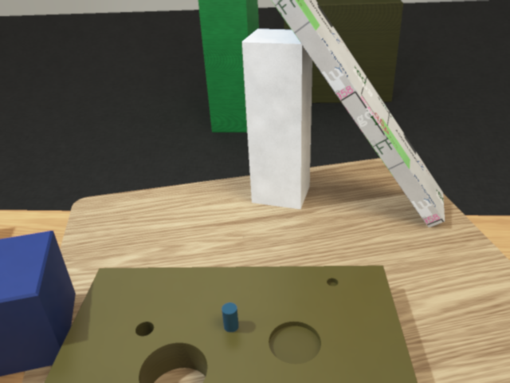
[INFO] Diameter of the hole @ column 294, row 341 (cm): 3.0
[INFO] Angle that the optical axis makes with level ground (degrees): 32
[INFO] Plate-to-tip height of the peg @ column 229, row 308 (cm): 1.6
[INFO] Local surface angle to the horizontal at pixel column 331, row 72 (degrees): 90
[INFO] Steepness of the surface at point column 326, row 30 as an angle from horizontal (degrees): 53
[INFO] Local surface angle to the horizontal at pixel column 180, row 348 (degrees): 90
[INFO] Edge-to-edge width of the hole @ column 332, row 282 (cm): 0.8
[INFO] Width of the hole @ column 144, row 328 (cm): 1.1
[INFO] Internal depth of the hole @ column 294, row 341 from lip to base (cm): 0.4
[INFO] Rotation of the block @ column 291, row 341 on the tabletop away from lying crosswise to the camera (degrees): 2
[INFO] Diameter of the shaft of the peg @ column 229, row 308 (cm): 0.9
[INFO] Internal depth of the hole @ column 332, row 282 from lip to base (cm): 0.4
